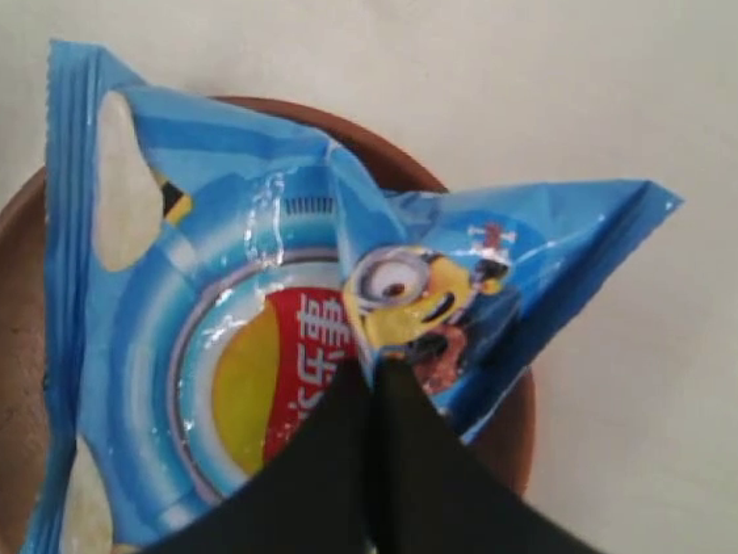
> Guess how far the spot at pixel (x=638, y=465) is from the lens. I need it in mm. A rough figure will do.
179
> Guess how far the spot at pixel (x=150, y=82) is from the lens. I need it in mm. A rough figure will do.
178
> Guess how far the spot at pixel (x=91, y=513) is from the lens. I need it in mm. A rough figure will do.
131
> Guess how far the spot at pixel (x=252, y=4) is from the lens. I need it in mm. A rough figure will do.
175
